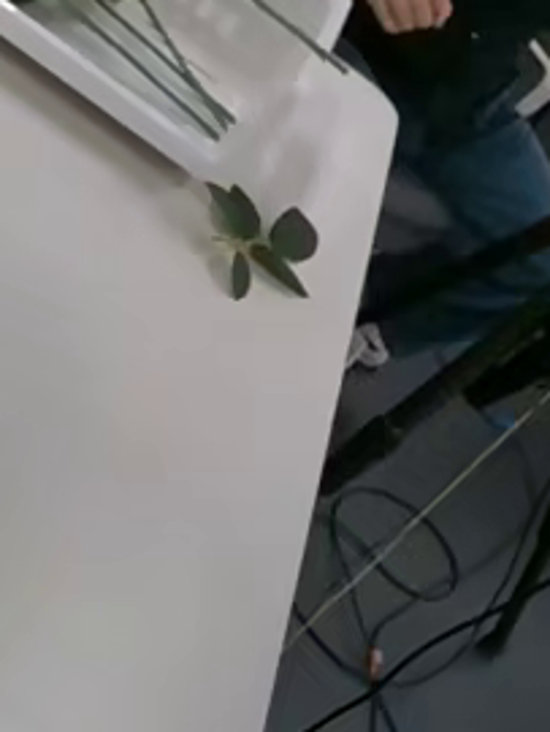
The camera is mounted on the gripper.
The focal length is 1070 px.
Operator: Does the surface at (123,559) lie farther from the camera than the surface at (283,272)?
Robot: No.
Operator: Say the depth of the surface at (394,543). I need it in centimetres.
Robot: Roughly 192.6 cm from the viewpoint.
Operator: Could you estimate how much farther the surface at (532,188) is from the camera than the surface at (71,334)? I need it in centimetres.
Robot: The surface at (532,188) sits 114.9 cm further back.
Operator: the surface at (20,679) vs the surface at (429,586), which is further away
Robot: The surface at (429,586) is more distant.
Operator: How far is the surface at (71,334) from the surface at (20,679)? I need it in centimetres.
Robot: 22.4 cm
